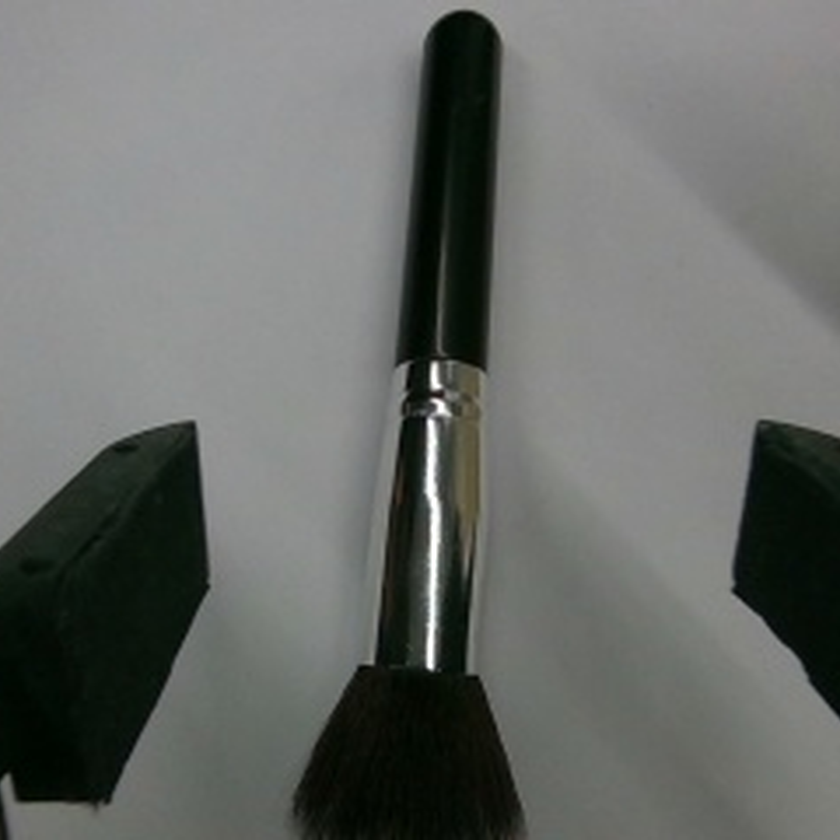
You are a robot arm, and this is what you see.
how long the silver ferrule at (x=428, y=537) is, in cm?
Answer:
5.0 cm
More than 3 cm wide: is that true of the silver ferrule at (x=428, y=537)?
Answer:
nope
Which is farther away in this picture, the makeup brush at (x=407, y=778) or the black handle at (x=449, y=257)?
Answer:
the black handle
